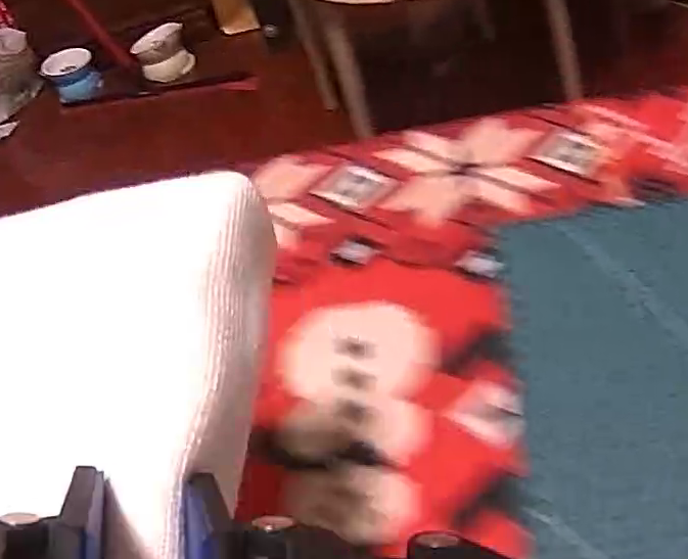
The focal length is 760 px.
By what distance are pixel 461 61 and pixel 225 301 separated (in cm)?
132.7

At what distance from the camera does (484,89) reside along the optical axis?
133.1cm

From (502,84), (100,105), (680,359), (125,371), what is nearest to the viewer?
(125,371)

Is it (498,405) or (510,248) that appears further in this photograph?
(510,248)

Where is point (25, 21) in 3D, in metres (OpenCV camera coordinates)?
(-0.756, -0.649, 1.672)

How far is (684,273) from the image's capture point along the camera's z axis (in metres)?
0.34

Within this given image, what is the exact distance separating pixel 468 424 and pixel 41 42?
1735 millimetres

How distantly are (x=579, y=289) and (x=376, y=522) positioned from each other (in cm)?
14.4

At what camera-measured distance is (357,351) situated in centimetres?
35.5

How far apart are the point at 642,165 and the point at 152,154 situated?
122.8 centimetres

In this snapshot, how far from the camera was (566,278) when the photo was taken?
0.35 metres

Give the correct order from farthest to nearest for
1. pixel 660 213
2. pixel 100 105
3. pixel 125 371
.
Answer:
pixel 100 105, pixel 660 213, pixel 125 371

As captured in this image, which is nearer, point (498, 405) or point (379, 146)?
point (498, 405)

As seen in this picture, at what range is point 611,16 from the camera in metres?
1.37

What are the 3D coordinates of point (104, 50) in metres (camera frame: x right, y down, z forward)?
(-0.555, -0.559, 1.702)

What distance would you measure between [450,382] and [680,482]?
11.2 centimetres

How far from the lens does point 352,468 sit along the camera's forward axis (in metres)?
0.31

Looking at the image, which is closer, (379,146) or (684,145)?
(684,145)

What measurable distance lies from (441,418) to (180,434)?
18.8 centimetres

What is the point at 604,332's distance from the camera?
32.7cm

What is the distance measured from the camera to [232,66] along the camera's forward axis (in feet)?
5.29

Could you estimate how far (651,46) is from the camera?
1274mm

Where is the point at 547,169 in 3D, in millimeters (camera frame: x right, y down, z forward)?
(115, -60, 408)
